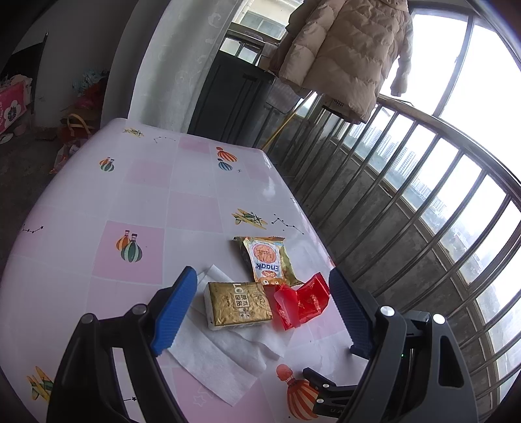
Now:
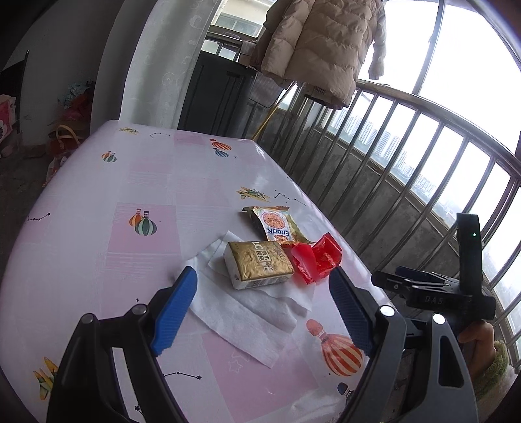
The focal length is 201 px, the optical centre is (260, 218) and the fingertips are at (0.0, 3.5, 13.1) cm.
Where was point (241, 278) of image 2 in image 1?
[215, 323]
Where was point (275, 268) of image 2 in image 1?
[252, 315]
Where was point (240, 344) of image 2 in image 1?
[207, 382]
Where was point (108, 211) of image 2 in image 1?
[98, 230]
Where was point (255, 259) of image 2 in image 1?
[232, 304]
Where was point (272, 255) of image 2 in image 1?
[252, 300]
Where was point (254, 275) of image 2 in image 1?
[228, 321]
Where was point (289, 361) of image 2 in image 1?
[252, 402]
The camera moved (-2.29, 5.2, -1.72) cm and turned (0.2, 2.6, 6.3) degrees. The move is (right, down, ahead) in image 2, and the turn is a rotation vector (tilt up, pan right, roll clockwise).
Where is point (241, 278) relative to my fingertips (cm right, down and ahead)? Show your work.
In image 1: (215, 323)
Lens distortion: too large to triangulate
Depth by eye ≈ 19.7 cm
Right of the camera = (x − centre x) × depth ÷ focal length = (241 − 260) × 19.7 ÷ 201 = -1.9 cm
Down from the camera = (y − centre y) × depth ÷ focal length = (278 − 218) × 19.7 ÷ 201 = 5.9 cm
From the fingertips = (right, down, depth) − fingertips = (-1.9, 5.9, 19.7) − (0.0, 3.5, 13.1) = (-1.9, 2.4, 6.6) cm
Is that point where the fingertips would close? no
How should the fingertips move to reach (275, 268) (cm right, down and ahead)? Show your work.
In image 1: (252, 315)
Lens distortion: too large to triangulate
Depth by eye ≈ 22.1 cm
Right of the camera = (x − centre x) × depth ÷ focal length = (275 − 260) × 22.1 ÷ 201 = 1.6 cm
Down from the camera = (y − centre y) × depth ÷ focal length = (268 − 218) × 22.1 ÷ 201 = 5.5 cm
From the fingertips = (right, down, depth) − fingertips = (1.6, 5.5, 22.1) − (0.0, 3.5, 13.1) = (1.6, 2.0, 9.0) cm
Is that point where the fingertips would close? no
